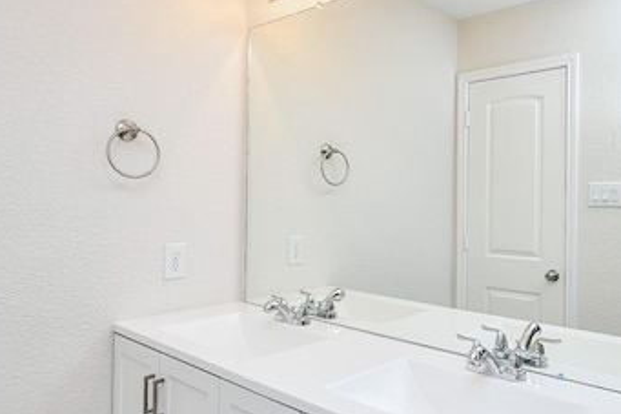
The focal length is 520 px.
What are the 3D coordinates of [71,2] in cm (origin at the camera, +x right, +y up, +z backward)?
(-72, 64, -176)

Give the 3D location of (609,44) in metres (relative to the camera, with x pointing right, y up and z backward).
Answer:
(0.68, 0.37, -1.06)

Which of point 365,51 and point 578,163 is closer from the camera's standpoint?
point 578,163

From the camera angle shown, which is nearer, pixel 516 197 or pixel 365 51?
pixel 516 197

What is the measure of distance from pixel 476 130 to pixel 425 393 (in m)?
0.70

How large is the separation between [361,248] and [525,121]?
0.74 m

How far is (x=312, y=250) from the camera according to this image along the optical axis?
195cm

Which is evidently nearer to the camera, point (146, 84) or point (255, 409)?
point (255, 409)

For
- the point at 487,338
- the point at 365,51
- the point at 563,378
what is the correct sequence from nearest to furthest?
the point at 563,378 < the point at 487,338 < the point at 365,51

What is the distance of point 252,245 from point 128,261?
17.2 inches

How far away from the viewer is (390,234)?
167cm

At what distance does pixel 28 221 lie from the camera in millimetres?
1717

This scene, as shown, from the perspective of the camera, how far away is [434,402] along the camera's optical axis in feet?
4.08

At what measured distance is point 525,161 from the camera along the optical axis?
4.11 ft

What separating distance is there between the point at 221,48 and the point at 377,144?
0.78 m

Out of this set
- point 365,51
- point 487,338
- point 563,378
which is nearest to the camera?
point 563,378

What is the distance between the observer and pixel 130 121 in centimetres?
186

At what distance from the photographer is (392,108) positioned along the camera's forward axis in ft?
5.41

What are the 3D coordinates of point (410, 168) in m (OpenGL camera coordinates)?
(0.32, 0.12, -1.59)

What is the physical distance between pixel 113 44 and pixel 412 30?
98 centimetres

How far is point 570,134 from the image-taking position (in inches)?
45.0

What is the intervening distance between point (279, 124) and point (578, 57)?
3.89 feet

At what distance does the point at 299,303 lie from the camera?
1.93m
